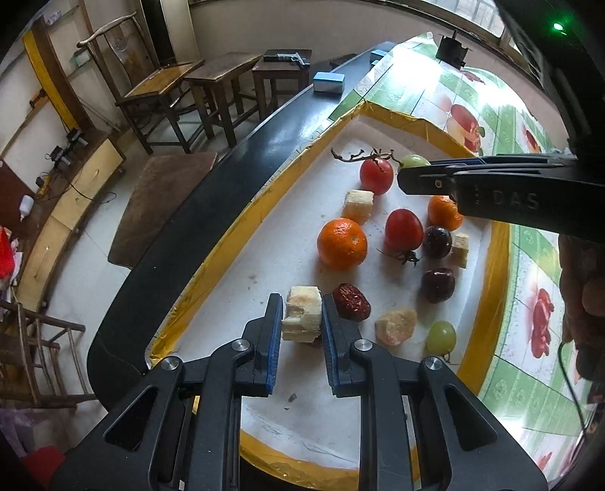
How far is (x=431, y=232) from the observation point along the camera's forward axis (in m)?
0.169

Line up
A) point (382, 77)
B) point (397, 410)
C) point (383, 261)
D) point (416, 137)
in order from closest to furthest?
point (397, 410), point (383, 261), point (416, 137), point (382, 77)

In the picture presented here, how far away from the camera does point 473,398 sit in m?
0.045

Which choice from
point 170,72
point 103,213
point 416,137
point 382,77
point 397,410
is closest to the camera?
point 397,410

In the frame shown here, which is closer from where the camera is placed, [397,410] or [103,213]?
[397,410]

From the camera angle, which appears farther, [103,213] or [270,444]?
[103,213]

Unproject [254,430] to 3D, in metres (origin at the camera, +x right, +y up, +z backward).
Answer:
(-0.029, -0.117, -0.113)

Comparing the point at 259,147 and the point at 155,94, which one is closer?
the point at 259,147

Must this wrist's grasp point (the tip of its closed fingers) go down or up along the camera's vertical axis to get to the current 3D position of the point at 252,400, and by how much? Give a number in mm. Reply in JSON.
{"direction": "down", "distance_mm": 71}

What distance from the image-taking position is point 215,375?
0.062 meters

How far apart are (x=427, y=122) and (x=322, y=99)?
145mm

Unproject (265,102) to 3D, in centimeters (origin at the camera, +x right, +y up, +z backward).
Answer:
(-19.3, 80.3, -111.5)

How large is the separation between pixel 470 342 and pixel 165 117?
78.97 inches

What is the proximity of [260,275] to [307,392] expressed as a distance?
9.1 cm

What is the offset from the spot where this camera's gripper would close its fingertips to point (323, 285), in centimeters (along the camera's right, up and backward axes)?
(1.7, 0.7, -3.6)

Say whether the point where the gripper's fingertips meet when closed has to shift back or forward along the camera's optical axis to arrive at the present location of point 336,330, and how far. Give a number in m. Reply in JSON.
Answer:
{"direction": "back", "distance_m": 0.042}

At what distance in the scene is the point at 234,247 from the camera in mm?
148

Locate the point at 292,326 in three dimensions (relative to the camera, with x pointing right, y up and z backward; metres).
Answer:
(-0.003, -0.038, -0.108)

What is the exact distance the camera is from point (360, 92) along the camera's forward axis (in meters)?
0.232

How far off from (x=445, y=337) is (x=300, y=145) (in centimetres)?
21.8

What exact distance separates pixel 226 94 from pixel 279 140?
1.467 m

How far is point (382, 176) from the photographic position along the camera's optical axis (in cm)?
17.5

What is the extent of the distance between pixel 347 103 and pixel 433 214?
0.158 m

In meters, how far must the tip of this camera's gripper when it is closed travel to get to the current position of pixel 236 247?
0.057

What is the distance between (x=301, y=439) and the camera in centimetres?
12.1

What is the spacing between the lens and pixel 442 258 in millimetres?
177

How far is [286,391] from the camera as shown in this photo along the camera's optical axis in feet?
0.450
